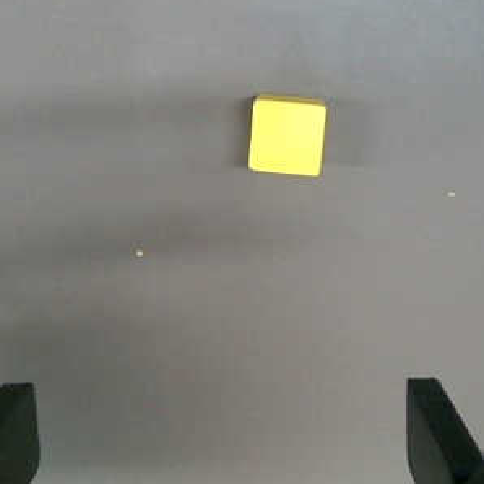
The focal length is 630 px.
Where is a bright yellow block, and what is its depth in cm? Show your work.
Location: (286, 140)
Edge pixels: (283, 172), (291, 96)
Size in pixels = sqrt((291 - 283)^2 + (172 - 96)^2) = 76 px
Real size: about 5.3 cm
Depth = focal length * real size / size in pixels = 630 * 5.3 / 76 = 43.9 cm
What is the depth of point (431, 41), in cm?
45.8
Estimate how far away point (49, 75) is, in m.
0.48
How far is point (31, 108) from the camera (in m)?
0.48
